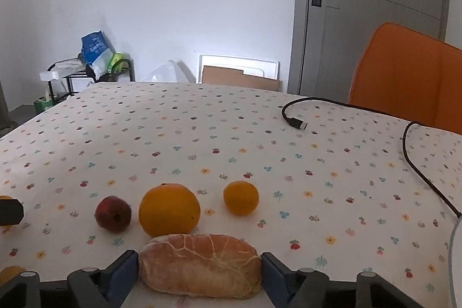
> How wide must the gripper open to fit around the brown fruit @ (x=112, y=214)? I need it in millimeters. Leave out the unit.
25
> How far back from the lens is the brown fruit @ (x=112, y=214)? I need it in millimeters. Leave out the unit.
182
